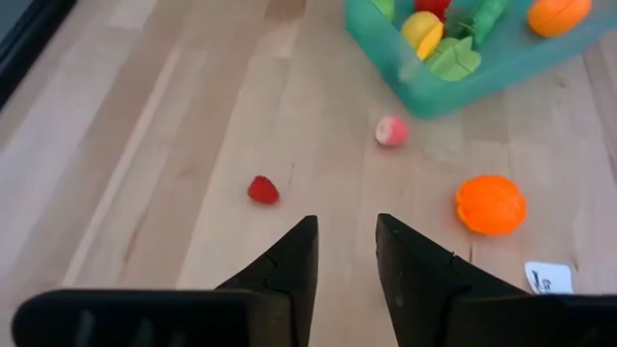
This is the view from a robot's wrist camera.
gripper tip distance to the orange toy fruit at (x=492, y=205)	190 millimetres
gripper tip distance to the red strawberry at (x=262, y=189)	165 millimetres
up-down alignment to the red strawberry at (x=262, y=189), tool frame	46 millimetres down
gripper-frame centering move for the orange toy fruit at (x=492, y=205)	133 millimetres to the right; 50 millimetres down
